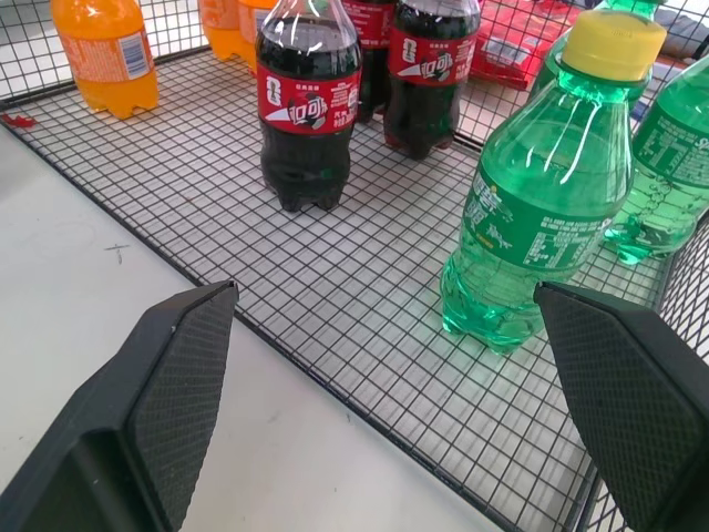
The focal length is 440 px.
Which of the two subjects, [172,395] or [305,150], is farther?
[305,150]

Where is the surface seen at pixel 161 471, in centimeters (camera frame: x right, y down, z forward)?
(-2.7, 3.0, 6.3)

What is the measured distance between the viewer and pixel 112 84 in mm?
335

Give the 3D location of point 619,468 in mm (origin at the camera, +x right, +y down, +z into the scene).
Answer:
(45, 34, 71)

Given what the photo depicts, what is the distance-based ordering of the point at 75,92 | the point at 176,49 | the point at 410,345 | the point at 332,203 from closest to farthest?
the point at 410,345 < the point at 332,203 < the point at 75,92 < the point at 176,49

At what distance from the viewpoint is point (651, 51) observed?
0.468 feet

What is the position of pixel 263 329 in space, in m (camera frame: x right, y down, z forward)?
(-0.047, 0.037, 0.239)

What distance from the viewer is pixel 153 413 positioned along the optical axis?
0.200 ft

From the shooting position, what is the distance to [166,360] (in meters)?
0.065

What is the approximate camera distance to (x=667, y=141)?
0.827ft

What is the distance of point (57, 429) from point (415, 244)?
0.860ft

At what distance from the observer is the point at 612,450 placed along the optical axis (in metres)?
0.073

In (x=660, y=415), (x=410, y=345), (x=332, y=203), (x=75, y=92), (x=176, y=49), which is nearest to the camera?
(x=660, y=415)

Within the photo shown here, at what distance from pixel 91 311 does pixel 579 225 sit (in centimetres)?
24.4

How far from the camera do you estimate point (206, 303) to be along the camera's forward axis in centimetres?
8.4

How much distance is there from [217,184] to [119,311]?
0.125m

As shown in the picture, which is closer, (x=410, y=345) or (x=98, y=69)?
(x=410, y=345)

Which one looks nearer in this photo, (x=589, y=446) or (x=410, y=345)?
(x=589, y=446)

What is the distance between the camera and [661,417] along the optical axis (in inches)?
2.45

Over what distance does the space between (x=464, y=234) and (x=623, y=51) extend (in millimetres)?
93

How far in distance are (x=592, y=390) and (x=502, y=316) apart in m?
0.142

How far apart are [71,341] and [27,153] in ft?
0.631

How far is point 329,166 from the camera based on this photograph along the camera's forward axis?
281 millimetres
